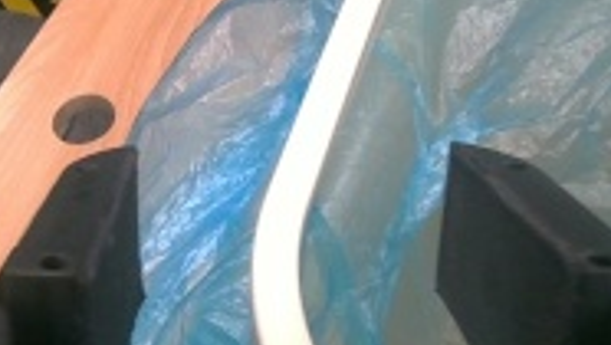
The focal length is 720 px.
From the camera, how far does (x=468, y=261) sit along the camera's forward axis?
9.9 centimetres

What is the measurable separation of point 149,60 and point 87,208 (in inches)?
19.74

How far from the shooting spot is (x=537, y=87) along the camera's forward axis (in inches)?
6.56

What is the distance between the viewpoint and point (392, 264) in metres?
0.147

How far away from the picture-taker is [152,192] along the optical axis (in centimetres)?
15.0

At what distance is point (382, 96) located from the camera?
15.5 cm

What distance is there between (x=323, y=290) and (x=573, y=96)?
7.8 cm

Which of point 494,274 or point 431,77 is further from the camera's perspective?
point 431,77

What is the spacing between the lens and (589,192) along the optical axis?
172 millimetres

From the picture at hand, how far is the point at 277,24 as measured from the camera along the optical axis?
0.541 feet

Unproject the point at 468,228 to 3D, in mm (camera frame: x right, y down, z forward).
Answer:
(21, 7, 98)

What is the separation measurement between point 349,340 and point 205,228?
34 millimetres

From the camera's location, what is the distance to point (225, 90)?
0.518ft

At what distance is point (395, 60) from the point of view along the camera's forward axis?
0.159 meters

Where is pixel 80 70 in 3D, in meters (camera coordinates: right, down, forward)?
(-0.184, -0.083, 0.562)

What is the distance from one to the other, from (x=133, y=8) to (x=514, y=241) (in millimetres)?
566

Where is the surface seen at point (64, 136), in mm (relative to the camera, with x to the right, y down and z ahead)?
(-184, -27, 524)

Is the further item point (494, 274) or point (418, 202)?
point (418, 202)

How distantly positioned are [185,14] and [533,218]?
549 millimetres

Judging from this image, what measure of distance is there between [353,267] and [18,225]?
0.400 m
